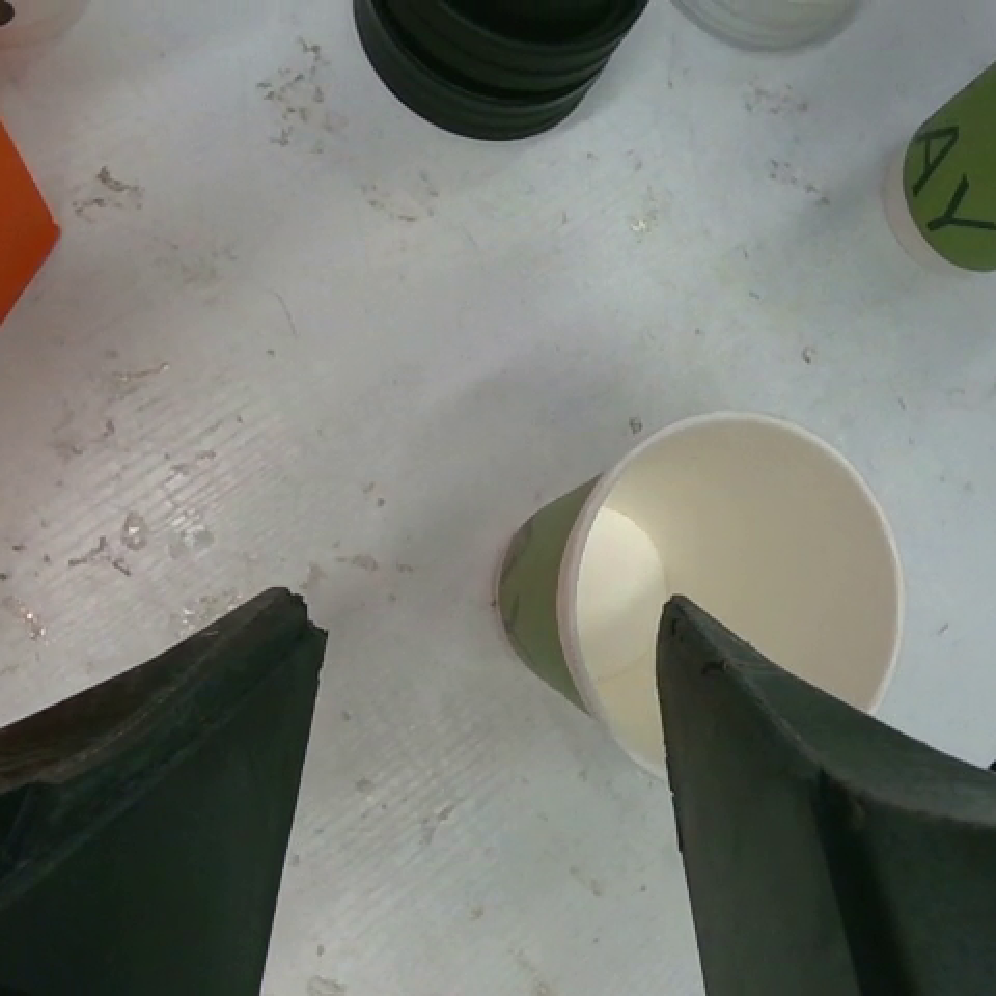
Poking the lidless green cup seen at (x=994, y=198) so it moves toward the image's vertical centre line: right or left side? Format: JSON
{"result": "right"}
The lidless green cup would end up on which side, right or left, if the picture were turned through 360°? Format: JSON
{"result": "right"}
